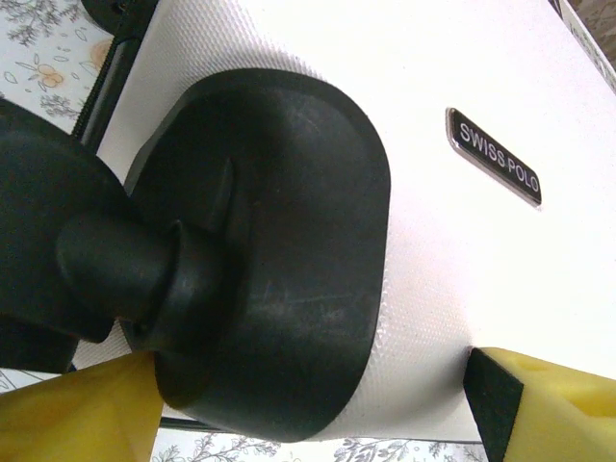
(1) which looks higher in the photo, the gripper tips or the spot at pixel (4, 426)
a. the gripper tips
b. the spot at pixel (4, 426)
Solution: a
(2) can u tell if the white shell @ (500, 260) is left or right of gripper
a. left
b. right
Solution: b
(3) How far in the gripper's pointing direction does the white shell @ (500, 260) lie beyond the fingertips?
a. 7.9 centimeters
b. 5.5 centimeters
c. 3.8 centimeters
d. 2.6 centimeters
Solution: d
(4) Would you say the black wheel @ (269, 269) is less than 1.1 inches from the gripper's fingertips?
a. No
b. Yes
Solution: a
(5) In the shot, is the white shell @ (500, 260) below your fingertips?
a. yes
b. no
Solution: b
